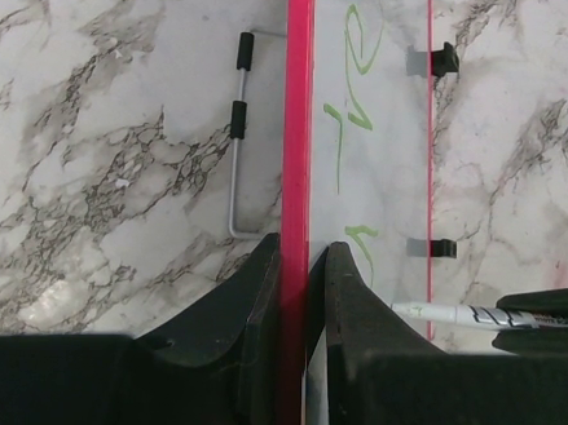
the spot at (43,284) or the spot at (313,269) farther away: The spot at (43,284).
foreground pick, the spot at (511,340) vs the spot at (564,113): The spot at (511,340).
the spot at (215,310) observed depth: 3.6 inches.
the spot at (176,243) camera range: 13.6 inches.
the spot at (196,228) depth value: 13.7 inches.
dist the spot at (43,284) to the spot at (511,340): 10.5 inches.
